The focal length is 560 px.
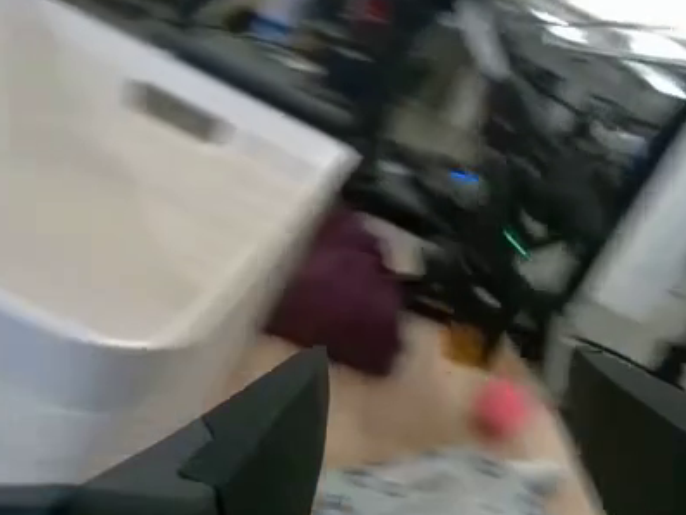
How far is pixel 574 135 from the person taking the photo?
0.57 metres

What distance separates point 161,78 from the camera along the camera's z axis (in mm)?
488

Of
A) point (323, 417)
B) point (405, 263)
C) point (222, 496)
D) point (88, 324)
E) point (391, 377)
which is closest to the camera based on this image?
point (222, 496)

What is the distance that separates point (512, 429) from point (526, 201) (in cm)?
23.9

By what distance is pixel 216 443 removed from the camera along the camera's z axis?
0.07m

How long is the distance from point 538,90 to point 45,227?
474mm

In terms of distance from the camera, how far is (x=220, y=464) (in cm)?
6.3

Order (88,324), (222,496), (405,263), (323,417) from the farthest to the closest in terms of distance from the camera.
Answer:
(405,263)
(88,324)
(323,417)
(222,496)

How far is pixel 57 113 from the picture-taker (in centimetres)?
51.1

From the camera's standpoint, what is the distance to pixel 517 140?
567 millimetres

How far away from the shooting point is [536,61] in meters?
0.57

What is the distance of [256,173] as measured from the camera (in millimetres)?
501

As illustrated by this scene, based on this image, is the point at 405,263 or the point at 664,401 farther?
the point at 405,263

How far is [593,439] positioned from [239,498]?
0.06m

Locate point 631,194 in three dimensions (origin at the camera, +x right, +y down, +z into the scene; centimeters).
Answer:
(36.2, -7.9, 66.8)

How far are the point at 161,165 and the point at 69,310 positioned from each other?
0.502 ft

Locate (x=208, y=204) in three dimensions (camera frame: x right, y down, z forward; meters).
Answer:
(-0.120, -0.047, 0.521)

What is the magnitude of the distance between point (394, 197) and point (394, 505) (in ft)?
2.09

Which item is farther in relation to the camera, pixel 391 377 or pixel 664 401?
pixel 391 377

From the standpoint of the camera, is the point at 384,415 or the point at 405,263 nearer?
the point at 384,415

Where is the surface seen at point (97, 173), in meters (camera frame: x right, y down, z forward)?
(-0.218, -0.075, 0.527)

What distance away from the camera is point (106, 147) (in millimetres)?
519

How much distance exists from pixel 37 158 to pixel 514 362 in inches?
21.86
